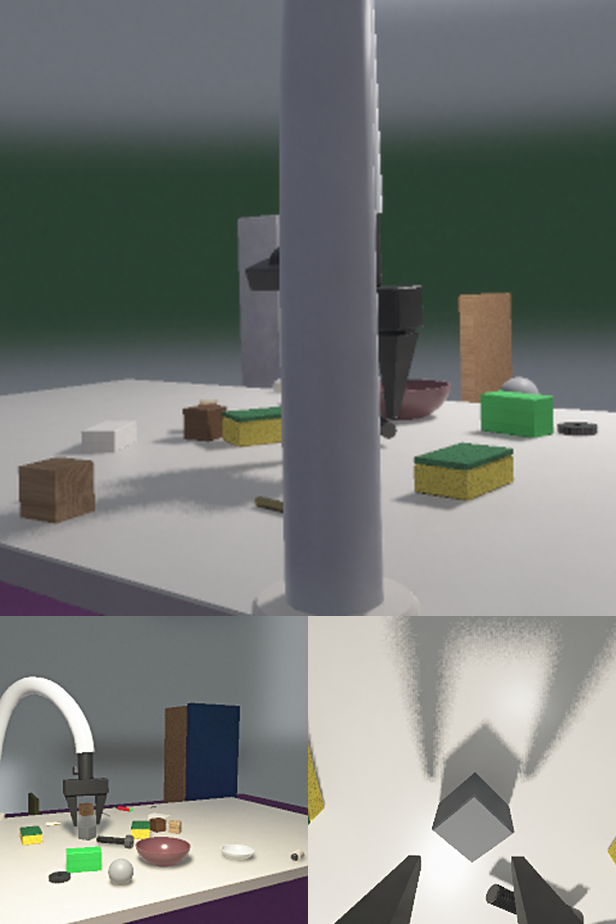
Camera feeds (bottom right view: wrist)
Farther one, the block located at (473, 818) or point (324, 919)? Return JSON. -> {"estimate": "point (324, 919)"}
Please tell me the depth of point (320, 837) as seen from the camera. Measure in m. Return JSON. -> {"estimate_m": 0.236}
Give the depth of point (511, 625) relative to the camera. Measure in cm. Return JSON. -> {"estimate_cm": 16.2}
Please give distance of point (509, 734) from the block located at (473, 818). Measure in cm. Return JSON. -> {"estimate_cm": 6.5}
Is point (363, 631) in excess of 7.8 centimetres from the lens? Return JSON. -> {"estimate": true}
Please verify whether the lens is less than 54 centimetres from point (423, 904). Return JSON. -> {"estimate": true}
